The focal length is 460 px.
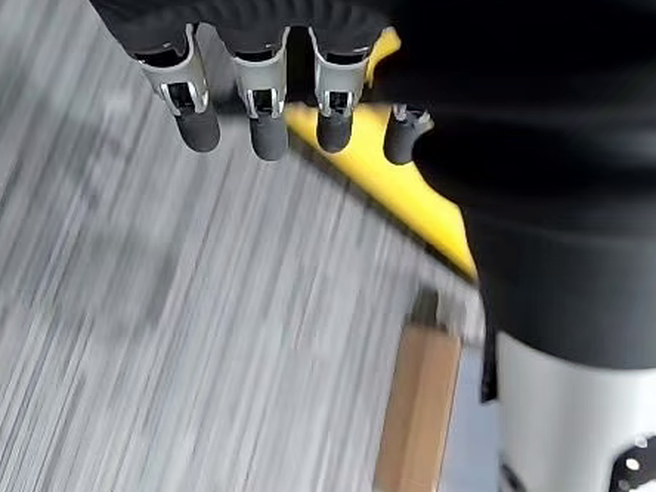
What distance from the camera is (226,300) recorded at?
635 millimetres

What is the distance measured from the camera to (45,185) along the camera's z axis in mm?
439

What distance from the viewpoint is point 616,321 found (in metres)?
0.067

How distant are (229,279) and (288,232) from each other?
12.7cm

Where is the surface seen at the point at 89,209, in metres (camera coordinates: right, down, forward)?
(-0.254, -0.039, 0.474)

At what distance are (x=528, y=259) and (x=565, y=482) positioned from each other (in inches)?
1.83

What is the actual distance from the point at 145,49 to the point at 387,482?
3.271 ft

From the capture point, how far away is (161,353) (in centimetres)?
56.6

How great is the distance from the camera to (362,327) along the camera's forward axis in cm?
88.3

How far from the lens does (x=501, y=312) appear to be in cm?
7.9

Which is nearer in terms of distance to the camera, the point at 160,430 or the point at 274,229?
the point at 160,430

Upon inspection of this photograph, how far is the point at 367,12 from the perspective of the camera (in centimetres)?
7.9

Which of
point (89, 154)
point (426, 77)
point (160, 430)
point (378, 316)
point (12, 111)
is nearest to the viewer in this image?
point (426, 77)

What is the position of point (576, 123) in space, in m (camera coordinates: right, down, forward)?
(0.029, -0.014, 0.057)

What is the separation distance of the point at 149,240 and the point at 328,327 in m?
0.380

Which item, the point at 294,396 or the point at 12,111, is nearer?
the point at 12,111

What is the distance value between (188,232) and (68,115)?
18.9 cm

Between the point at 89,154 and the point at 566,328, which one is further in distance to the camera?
the point at 89,154

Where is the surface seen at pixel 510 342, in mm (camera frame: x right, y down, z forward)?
(30, 16, 80)

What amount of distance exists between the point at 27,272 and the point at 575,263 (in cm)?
49.7

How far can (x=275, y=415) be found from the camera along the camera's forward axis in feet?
2.434

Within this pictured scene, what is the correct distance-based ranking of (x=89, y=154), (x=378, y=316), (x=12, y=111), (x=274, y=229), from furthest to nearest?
(x=378, y=316)
(x=274, y=229)
(x=89, y=154)
(x=12, y=111)

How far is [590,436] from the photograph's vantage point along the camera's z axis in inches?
3.15
